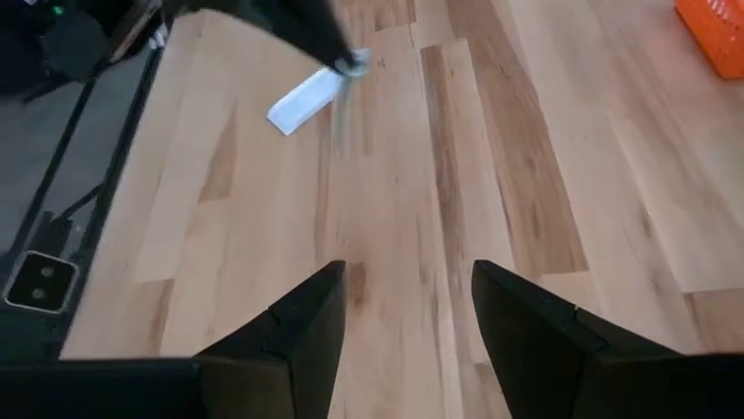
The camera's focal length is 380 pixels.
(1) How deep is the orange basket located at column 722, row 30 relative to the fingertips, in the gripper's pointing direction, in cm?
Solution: 18.2
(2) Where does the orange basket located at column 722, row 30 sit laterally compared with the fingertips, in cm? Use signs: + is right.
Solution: +22.0
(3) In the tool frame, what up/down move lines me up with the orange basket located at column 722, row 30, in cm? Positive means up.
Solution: +8.0
